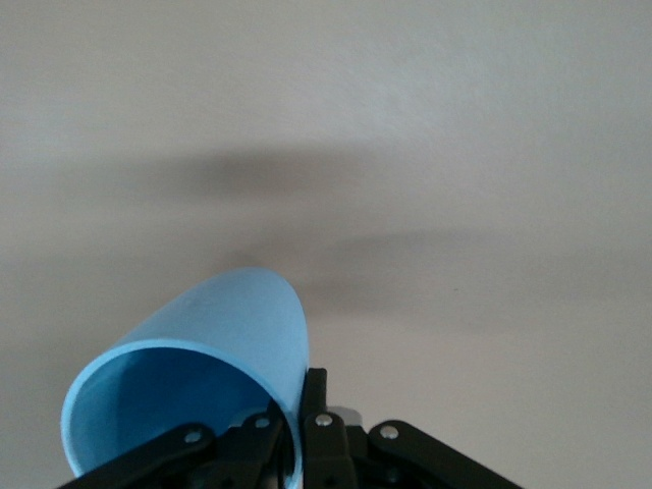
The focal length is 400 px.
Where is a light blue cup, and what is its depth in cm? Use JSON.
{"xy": [222, 350], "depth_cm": 12.0}
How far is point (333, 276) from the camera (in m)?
0.288
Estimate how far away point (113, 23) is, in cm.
24.2
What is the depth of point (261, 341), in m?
0.138
